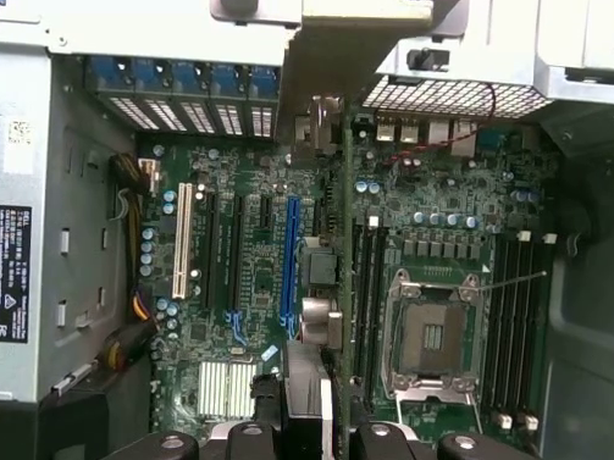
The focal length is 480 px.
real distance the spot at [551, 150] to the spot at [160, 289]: 32.0 cm
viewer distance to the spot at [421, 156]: 37.4 cm
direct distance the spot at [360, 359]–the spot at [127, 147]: 23.5 cm
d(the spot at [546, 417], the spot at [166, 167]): 35.2 cm
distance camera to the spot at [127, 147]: 33.8 cm
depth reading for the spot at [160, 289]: 35.6 cm
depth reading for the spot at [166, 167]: 36.1 cm
